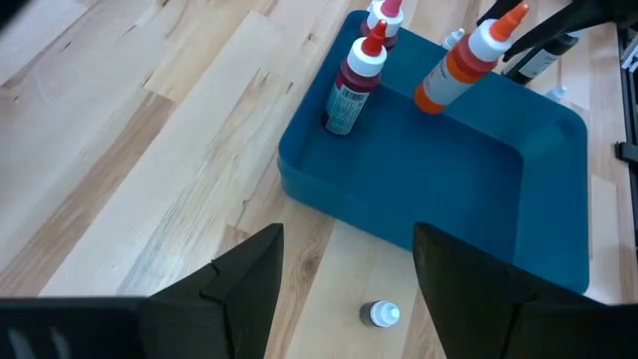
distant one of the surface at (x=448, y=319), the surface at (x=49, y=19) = The surface at (x=49, y=19).
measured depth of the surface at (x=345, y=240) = 28.4 cm.
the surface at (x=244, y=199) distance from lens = 27.8 cm.
